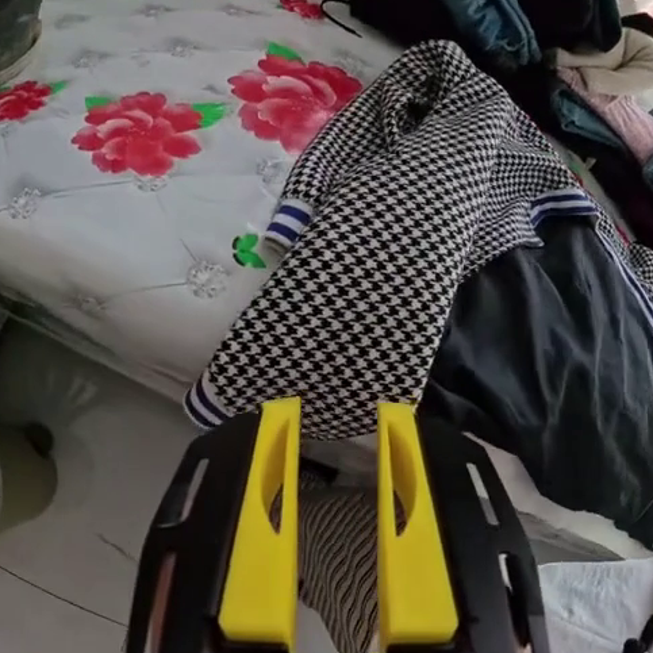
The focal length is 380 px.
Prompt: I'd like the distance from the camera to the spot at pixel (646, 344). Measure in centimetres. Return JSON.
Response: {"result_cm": 41.8}

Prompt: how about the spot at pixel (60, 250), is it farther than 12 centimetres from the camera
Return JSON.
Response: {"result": true}

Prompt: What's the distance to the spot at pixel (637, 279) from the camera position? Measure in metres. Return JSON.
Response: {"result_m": 0.511}

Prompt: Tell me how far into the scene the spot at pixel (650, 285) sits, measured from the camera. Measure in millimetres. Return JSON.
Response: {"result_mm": 508}

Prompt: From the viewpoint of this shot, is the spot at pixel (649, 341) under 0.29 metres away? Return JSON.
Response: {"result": false}

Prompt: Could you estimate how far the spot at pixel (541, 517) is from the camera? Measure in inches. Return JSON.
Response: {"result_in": 12.8}

